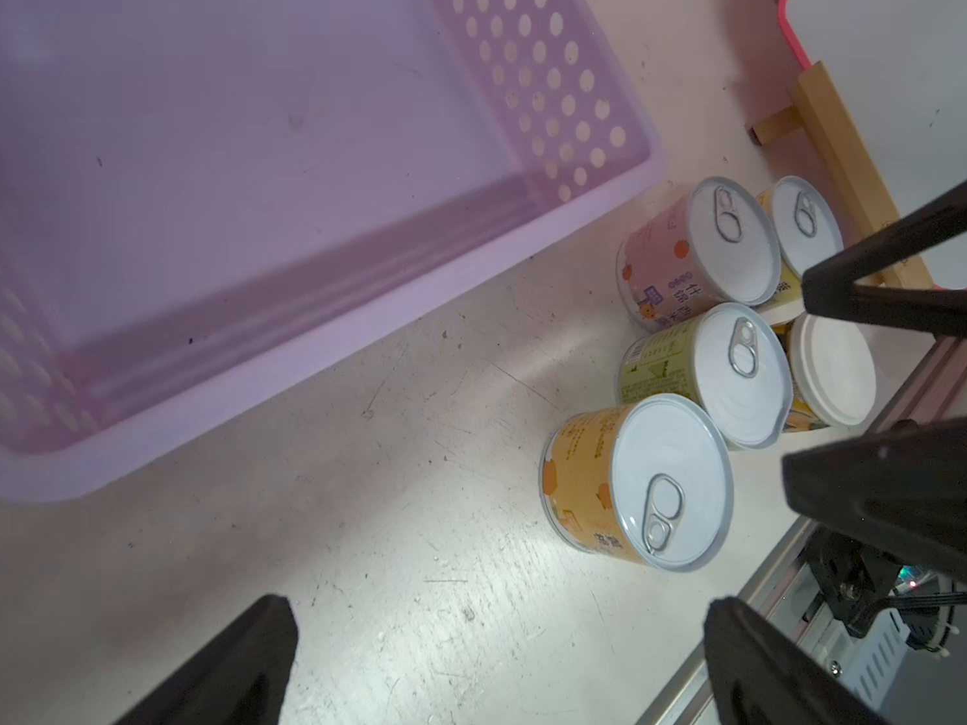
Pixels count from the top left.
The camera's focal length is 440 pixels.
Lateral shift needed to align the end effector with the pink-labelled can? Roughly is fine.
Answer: 0.11 m to the right
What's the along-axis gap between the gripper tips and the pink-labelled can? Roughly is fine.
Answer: 0.17 m
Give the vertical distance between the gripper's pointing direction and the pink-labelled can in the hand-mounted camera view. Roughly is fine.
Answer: 0.03 m up
